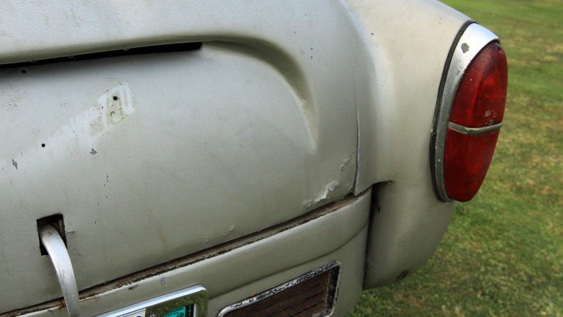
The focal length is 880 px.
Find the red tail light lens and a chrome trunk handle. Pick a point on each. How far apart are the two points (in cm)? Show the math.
Red tail light lens: pixel (475, 123), depth ≈ 108.5 cm
Chrome trunk handle: pixel (62, 267), depth ≈ 89.2 cm
Offset across the image ≈ 49.3 cm
Depth offset = 108.5 - 89.2 = 19.3 cm
Distance = √(offset across the image² + depth offset²) = √(49.3² + 19.3²) = 52.9 cm
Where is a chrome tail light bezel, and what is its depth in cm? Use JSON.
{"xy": [448, 92], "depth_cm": 109.4}
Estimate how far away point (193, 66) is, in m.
0.955
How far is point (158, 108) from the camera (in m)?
0.927
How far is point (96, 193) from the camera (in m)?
0.904
